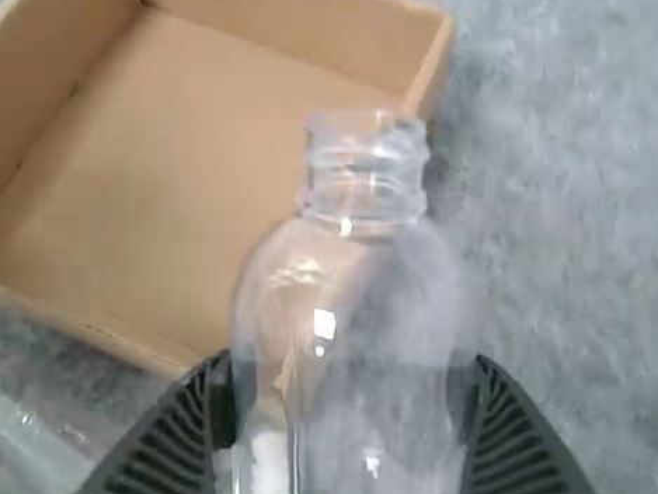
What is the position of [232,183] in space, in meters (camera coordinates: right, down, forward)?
(-0.041, -0.027, 0.270)

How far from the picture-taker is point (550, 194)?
0.256 m

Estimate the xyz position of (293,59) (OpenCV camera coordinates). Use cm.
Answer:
(-1.6, -8.5, 29.2)

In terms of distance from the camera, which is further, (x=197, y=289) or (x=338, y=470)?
(x=197, y=289)

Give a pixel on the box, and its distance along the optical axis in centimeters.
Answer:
(163, 167), 27.5 centimeters

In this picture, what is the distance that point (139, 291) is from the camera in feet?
0.833

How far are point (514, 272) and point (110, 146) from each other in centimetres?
17.8

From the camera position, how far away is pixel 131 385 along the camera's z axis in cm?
23.9

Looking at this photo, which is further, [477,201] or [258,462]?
[477,201]

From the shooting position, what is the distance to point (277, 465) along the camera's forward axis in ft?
0.412

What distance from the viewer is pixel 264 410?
124 mm

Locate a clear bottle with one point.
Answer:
[347, 308]

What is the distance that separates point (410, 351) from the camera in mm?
124

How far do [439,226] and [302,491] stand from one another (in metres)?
0.149

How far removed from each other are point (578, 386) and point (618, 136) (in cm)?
10.7

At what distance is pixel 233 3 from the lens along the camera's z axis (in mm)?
280

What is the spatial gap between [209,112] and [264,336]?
180mm

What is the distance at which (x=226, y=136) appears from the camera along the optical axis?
27.8 centimetres
